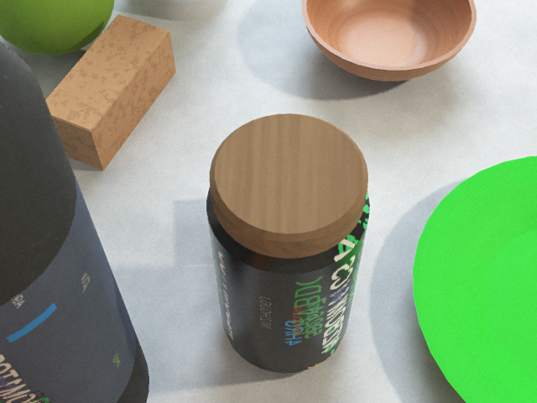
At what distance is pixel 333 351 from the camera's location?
1.103 feet

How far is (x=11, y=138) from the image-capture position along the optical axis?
17.1cm

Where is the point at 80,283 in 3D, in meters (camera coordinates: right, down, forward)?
(-0.058, 0.025, 0.224)

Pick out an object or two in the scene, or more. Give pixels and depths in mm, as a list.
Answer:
- jar (287, 238): 240 mm
- bowl (389, 34): 460 mm

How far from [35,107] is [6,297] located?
0.05m

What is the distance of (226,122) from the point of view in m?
0.42

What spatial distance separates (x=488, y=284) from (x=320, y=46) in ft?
0.54

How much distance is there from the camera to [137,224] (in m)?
0.39

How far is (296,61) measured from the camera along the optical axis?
453 mm

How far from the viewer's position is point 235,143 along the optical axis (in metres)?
0.26

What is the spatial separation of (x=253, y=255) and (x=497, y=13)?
30.7cm

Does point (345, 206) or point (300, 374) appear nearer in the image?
point (345, 206)

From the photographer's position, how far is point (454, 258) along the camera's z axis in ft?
1.18

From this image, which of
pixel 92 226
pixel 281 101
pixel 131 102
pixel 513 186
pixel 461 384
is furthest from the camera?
pixel 281 101

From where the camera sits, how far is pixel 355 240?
0.26m

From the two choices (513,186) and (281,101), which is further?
(281,101)

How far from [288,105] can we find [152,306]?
0.490 ft

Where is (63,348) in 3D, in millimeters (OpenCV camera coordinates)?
(-66, 47, 231)
